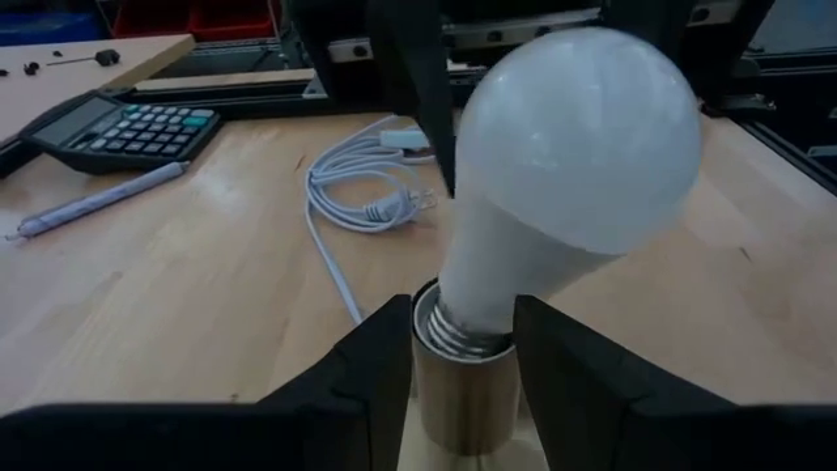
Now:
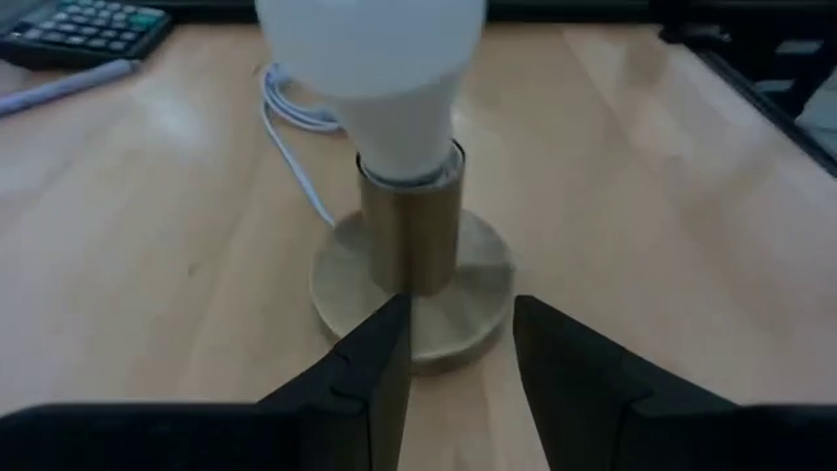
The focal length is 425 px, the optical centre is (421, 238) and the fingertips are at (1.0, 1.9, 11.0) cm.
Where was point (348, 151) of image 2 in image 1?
[391, 252]
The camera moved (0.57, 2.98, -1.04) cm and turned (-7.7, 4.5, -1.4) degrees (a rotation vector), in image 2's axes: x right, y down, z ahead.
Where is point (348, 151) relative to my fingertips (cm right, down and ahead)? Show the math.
In image 1: (391, 252)
Lens distortion: small
With the camera's turn undone = (391, 252) rotated by (7.7, -4.5, 1.4) degrees = (357, 193)
Shift in y = 193 - 151 = 42 px
Pixels from centre = 193 - 238 = -45 px
Depth = (focal length × move down - pixels from centre × move ahead) / shift = (425 × 2.98 - (-45) × (-1.04)) / 42 = (1266.5 - 46.8) / 42 = 1219.7 / 42 = 29.0 cm
Right of the camera = (x - centre x) × depth / focal length = (348 - 421) × 29.0 / 425 = -5.0 cm
Down from the camera = (y - centre y) × depth / focal length = (151 - 238) × 29.0 / 425 = -5.9 cm
Offset = (right, down, depth) - fingertips = (-5.0, -5.9, 29.0) - (1.0, 1.9, 11.0) = (-6.0, -7.8, 18.0) cm
Would closing now pinch that exact spot? no
